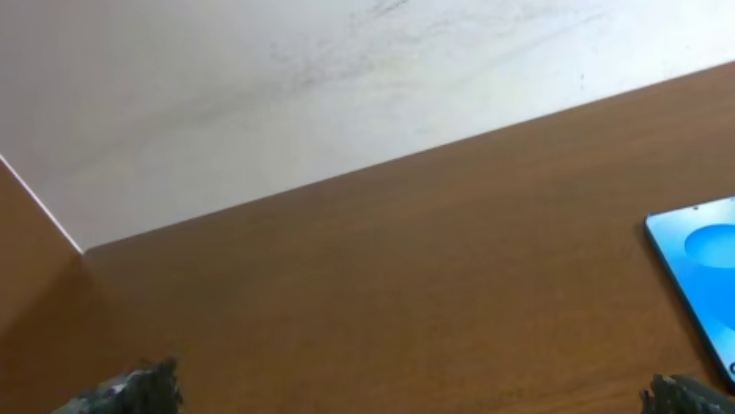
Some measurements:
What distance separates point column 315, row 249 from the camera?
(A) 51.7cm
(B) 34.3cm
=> A
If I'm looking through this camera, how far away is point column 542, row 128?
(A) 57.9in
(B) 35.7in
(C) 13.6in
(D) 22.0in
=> D
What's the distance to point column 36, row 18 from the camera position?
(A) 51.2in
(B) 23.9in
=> B
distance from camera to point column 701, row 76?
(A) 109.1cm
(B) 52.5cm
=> B
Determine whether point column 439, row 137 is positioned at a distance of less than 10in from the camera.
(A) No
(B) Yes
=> A
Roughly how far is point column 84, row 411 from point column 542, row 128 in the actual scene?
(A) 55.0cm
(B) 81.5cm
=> A
